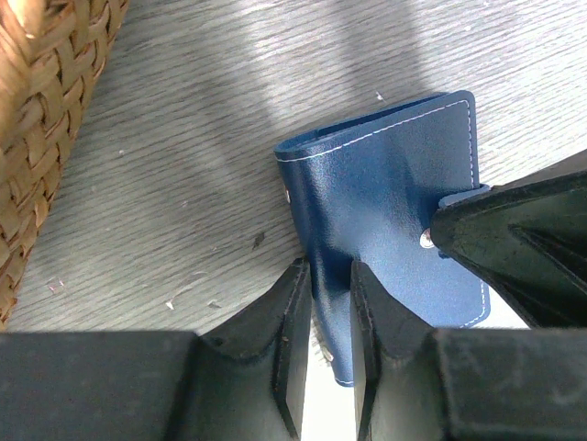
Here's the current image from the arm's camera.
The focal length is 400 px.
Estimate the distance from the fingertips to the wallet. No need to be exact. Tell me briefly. Straight-line range from the fingertips to the wallet: 4 cm.
